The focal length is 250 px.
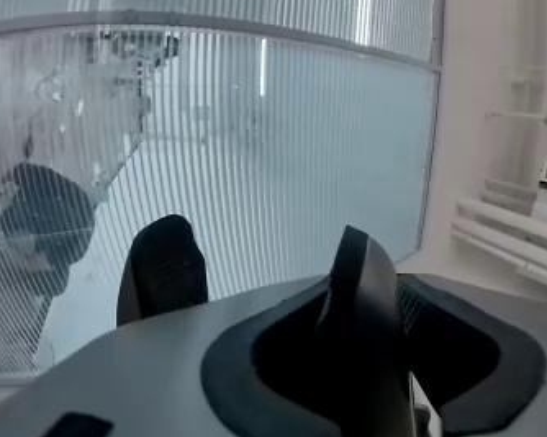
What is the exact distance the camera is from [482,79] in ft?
3.47

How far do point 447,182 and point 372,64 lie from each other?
38.59 inches

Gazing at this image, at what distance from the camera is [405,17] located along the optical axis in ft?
2.44

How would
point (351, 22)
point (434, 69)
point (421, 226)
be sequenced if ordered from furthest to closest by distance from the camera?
point (421, 226), point (434, 69), point (351, 22)

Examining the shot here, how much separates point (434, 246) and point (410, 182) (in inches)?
26.13

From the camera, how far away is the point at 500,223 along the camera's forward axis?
1.25 m

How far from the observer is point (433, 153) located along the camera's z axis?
113.5 centimetres

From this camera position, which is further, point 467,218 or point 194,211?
point 467,218

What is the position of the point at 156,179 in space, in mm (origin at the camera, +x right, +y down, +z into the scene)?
(-344, -100, 746)

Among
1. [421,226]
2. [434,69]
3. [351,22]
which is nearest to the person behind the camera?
[351,22]

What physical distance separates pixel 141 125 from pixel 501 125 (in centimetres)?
233.9

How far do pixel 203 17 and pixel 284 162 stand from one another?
519mm

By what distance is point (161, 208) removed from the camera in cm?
78.4

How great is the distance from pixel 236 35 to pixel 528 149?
2.26 meters

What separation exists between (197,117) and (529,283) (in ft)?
7.42

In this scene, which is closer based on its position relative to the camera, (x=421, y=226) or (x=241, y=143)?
(x=241, y=143)

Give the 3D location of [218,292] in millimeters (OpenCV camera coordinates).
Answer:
(-205, 270, 976)

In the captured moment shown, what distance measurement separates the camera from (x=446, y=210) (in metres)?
1.41

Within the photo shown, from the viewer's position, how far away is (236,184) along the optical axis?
33.04 inches

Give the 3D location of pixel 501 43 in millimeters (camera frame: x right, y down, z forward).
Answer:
(1638, -1284, 991)

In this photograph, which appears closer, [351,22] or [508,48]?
[351,22]

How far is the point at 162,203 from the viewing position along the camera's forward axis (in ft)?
2.56

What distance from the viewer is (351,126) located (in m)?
0.90
